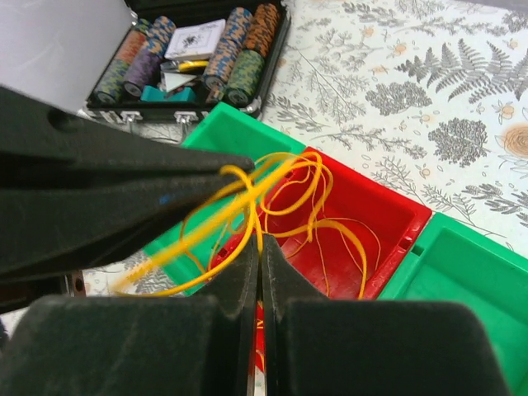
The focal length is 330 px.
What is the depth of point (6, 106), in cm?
8.5
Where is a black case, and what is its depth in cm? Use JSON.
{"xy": [186, 12], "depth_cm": 54.0}
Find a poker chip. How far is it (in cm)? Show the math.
Location: (241, 88)
Edges: (232, 73), (257, 83)
Span in pixels = √((257 - 232)² + (83 - 73)²) = 27 px
Real span ≈ 3.5 cm
Depth = focal length × real span / span in pixels = 330 × 3.5 / 27 = 42.8 cm
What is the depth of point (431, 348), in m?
0.031
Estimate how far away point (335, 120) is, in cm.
40.1
